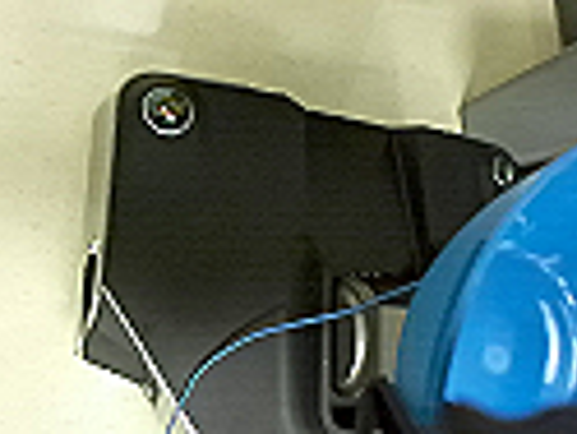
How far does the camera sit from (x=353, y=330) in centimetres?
41.2

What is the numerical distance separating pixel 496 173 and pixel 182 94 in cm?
50.7

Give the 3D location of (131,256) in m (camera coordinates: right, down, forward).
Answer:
(-0.156, 0.040, 0.435)

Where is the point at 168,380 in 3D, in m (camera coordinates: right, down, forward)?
(-0.113, 0.156, 0.409)

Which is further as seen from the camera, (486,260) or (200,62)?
(200,62)

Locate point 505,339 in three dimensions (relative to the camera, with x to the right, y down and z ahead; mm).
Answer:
(92, 52, 171)

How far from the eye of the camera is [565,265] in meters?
0.170

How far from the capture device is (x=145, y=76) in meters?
0.474

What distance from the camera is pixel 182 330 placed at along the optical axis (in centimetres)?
42.6

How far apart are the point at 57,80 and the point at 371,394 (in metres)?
0.690

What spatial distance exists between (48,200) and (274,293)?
1.170 ft

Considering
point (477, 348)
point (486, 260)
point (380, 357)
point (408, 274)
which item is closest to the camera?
point (486, 260)

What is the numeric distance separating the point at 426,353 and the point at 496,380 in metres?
0.069

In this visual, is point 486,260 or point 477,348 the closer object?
point 486,260

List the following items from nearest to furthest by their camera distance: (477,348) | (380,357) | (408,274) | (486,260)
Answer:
(486,260)
(477,348)
(380,357)
(408,274)

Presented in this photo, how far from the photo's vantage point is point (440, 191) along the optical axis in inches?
24.21

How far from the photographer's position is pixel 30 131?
645mm

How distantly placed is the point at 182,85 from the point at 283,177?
0.505 feet

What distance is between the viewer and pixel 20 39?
0.652 meters

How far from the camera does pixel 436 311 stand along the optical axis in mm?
128

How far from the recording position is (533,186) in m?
0.124

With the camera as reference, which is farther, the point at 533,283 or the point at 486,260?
the point at 533,283

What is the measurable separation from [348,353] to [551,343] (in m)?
0.257
